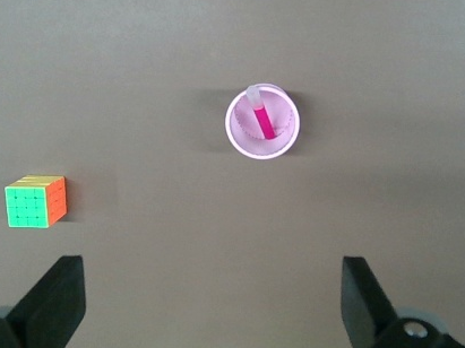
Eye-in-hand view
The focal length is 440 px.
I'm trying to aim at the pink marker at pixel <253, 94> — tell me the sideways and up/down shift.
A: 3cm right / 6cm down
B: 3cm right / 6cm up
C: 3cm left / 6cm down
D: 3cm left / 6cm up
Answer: B
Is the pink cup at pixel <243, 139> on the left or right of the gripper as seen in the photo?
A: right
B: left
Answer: A
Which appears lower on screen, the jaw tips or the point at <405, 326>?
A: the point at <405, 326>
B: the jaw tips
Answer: A
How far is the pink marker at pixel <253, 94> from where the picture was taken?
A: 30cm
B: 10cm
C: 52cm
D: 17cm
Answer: C
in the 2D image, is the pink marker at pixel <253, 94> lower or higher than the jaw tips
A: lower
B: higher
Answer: B
